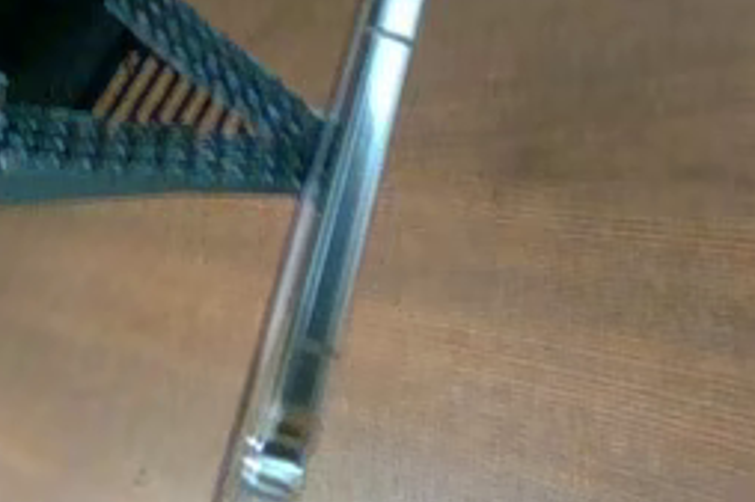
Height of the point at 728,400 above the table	0 mm
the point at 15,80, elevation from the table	192 mm
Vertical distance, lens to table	267 mm
